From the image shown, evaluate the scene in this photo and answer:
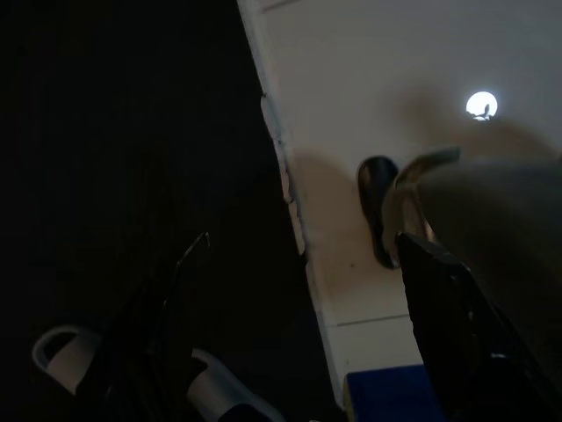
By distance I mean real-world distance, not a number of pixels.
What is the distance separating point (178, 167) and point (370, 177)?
328 mm

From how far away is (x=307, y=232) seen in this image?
626 millimetres

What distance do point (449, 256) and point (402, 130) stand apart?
52.8cm

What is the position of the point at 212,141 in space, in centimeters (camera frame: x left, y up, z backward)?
(12.3, 12.0, -60.4)

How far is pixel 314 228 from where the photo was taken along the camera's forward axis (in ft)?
2.048

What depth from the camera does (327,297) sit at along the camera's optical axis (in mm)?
649

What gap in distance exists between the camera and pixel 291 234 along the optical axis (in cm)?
62.6

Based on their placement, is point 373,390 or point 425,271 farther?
point 373,390

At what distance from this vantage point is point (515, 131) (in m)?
0.560

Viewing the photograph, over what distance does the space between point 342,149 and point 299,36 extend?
19.1 centimetres

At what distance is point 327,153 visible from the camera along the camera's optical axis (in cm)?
59.7

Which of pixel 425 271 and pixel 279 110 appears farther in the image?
pixel 279 110

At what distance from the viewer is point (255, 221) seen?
0.626 m

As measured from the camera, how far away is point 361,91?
22.52 inches

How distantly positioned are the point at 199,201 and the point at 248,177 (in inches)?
3.83

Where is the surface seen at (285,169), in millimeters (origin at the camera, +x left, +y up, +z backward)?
(-2, 72, -604)

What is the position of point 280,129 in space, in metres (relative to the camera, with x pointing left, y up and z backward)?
(0.007, 0.137, -0.594)

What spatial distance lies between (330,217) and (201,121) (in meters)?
0.273

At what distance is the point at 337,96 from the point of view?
0.577 metres

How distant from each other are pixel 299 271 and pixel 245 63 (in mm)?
363
